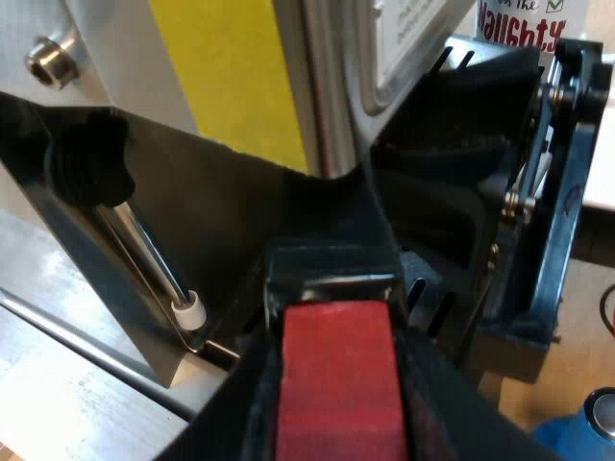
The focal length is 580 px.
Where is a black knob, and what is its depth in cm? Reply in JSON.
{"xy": [86, 158], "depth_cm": 18.1}
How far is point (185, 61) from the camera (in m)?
0.097
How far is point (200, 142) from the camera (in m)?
0.236
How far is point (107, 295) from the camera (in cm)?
22.8
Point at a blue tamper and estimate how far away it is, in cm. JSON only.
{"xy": [586, 427], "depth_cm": 23.0}
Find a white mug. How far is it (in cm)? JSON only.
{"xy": [519, 24], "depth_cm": 41.9}
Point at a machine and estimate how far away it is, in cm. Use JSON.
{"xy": [106, 48], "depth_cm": 10.8}
